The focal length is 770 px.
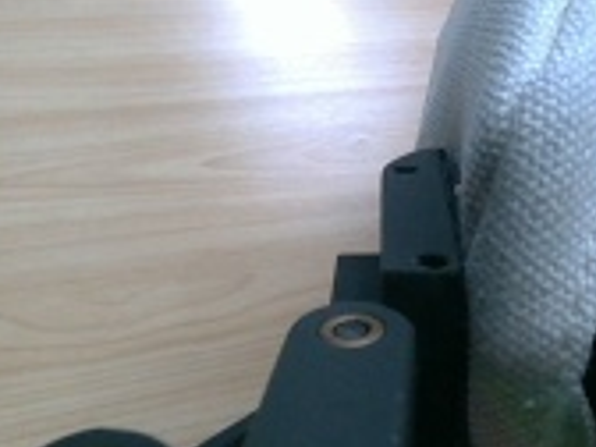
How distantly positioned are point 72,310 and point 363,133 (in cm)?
13.7

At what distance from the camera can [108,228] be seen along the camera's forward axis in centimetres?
27.8

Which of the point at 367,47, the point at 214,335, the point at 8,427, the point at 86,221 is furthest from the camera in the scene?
the point at 367,47

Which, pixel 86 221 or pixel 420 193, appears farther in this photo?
pixel 86 221

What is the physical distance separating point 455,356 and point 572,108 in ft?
0.102

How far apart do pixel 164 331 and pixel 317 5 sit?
222mm

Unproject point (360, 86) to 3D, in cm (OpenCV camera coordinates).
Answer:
(2.9, -6.2, 35.1)

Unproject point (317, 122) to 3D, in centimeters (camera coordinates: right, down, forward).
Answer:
(1.0, -4.3, 32.9)

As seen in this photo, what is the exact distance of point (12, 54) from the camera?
0.356 m

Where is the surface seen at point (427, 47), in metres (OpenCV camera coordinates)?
(0.065, -0.087, 0.379)

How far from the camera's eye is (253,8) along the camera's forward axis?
398 millimetres

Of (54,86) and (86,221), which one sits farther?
(54,86)

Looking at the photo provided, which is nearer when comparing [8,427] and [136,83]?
[8,427]

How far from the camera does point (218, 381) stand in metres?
0.232

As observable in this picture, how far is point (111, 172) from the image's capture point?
0.984ft

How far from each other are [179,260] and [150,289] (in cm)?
1.5

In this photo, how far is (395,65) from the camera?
0.366 metres

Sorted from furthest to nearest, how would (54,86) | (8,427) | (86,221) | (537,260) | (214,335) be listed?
(54,86), (86,221), (214,335), (8,427), (537,260)

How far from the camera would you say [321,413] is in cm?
6.6

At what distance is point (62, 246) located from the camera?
0.892 feet

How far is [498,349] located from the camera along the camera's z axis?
84 mm

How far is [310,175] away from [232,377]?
9.7 centimetres

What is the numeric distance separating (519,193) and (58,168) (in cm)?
24.5
